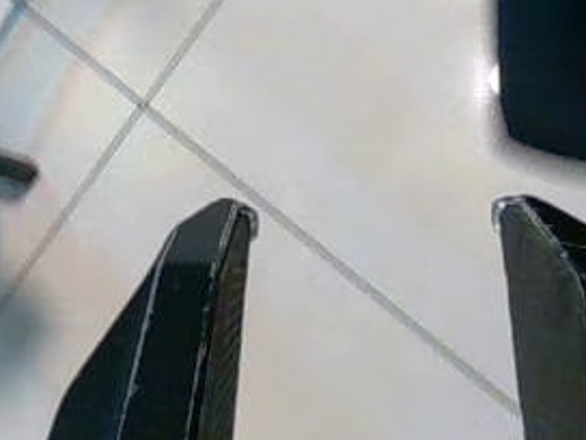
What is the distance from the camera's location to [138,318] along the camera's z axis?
3.33 inches

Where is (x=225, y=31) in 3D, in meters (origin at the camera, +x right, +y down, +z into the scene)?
(-0.068, -0.189, 0.860)

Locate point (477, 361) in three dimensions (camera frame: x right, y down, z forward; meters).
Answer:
(0.154, 0.116, 0.746)

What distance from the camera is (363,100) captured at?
2.642 feet

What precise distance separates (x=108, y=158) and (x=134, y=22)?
0.144m

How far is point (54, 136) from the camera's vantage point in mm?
915

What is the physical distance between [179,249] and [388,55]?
0.731 m

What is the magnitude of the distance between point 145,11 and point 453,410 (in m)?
0.493

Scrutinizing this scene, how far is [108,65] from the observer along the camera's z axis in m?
0.901

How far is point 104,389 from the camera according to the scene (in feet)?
0.257

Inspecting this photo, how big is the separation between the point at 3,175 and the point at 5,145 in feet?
0.133

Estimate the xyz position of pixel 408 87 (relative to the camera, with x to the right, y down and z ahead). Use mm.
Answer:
(105, -122, 791)

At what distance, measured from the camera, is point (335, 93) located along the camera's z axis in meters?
0.815

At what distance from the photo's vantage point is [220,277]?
0.294ft

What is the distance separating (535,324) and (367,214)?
69.7 cm

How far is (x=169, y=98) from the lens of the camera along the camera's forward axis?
0.874m

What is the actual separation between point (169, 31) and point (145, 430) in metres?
0.843

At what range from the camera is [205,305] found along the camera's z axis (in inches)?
3.35
